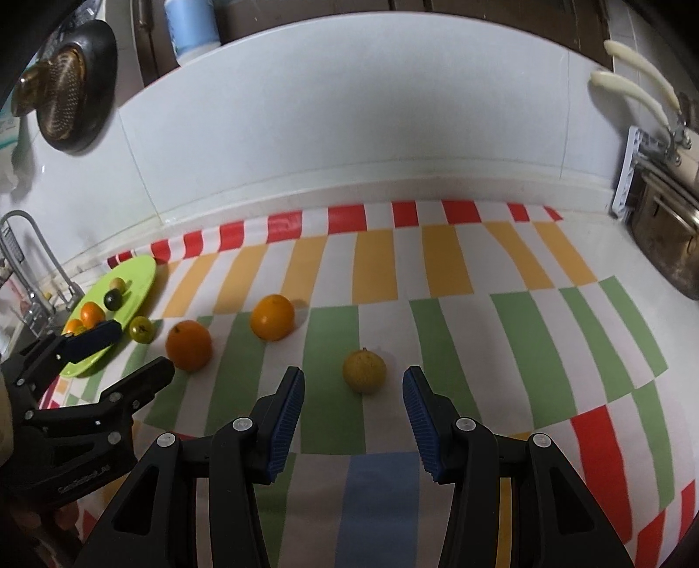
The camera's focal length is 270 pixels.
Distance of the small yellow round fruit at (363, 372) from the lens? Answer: 14.8 cm, roughly.
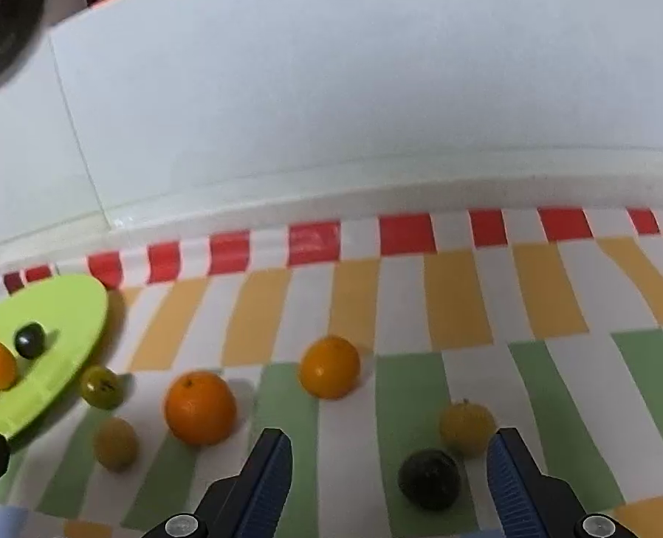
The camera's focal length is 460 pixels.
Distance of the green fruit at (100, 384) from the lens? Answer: 25.2 cm, roughly.
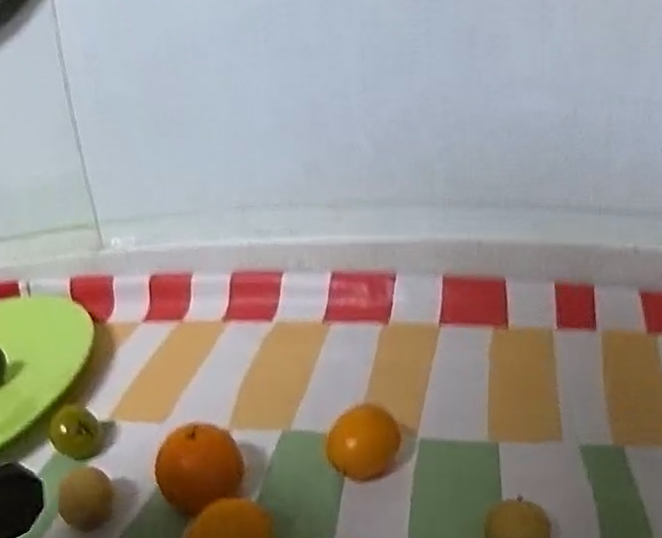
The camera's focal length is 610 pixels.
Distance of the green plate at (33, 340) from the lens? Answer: 39.9 cm, roughly.
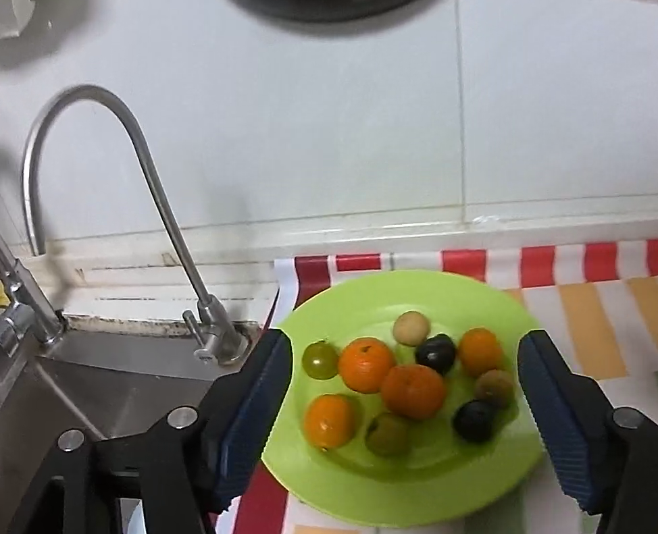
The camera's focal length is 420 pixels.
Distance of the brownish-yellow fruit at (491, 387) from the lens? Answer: 24.3 cm, roughly.
